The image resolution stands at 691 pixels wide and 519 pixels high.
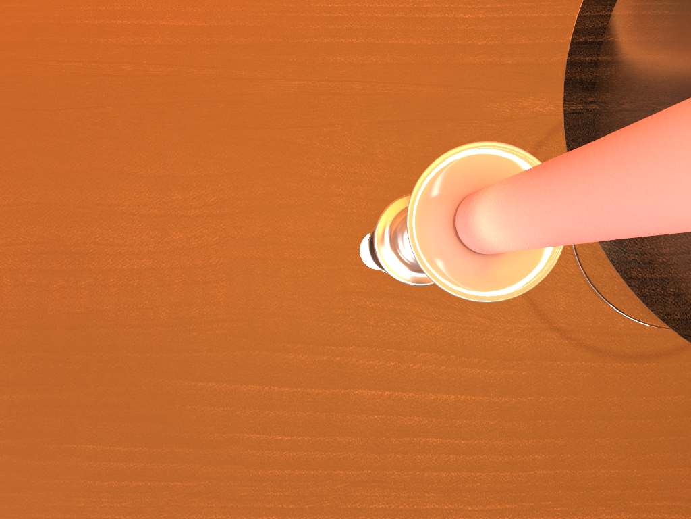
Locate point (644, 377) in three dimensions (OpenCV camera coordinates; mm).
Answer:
(141, 55, 282)

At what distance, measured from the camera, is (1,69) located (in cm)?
28

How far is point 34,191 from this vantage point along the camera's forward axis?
28cm

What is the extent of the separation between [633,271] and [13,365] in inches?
11.6

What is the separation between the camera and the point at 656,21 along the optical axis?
0.28 m

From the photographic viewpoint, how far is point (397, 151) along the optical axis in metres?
0.28

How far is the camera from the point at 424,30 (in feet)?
0.92

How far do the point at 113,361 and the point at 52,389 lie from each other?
32 millimetres

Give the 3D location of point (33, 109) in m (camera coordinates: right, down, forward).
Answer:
(-0.15, -0.07, 0.28)

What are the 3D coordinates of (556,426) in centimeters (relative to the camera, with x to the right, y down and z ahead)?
(10, 8, 28)

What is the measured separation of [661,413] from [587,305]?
6 centimetres

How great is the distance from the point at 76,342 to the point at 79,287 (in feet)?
0.08

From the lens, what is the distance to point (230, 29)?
0.28 m

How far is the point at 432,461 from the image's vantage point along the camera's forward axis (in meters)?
0.28

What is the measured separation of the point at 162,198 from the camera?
0.92 ft

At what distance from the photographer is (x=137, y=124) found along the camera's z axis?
0.92ft

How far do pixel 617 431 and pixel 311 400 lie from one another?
0.15 meters

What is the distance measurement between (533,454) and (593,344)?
0.19 feet
